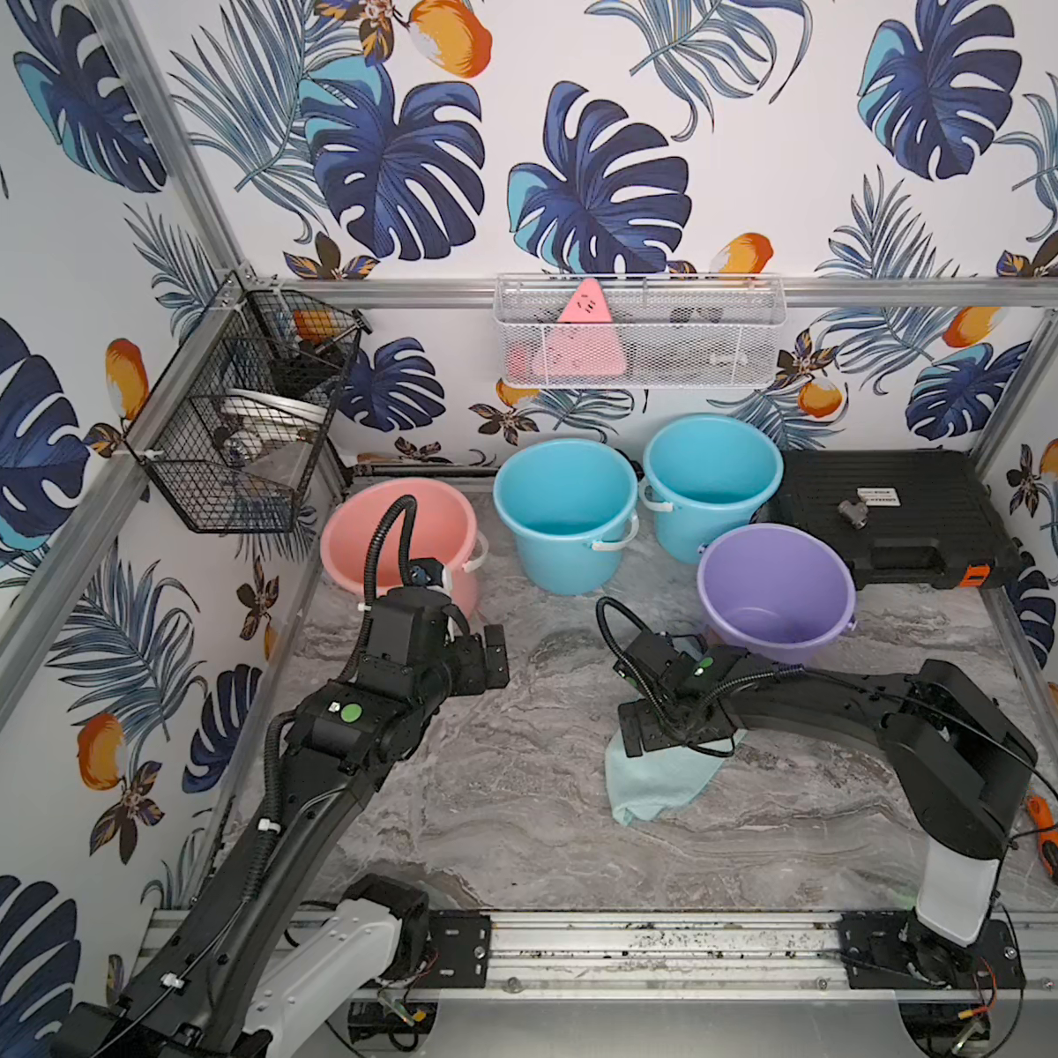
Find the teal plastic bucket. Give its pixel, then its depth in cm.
(560, 497), 102.8 cm
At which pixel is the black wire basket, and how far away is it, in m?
(229, 442), 0.850 m
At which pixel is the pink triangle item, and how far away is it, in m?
(583, 338), 0.942 m
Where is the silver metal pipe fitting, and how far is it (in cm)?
(857, 513), 107.5 cm
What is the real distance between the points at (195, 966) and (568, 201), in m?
0.875
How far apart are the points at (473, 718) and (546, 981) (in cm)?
34.3
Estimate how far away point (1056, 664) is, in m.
1.022
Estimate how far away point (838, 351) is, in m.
1.046
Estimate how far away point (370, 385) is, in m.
1.115
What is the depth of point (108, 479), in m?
0.693
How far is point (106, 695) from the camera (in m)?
0.712
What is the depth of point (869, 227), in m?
0.892
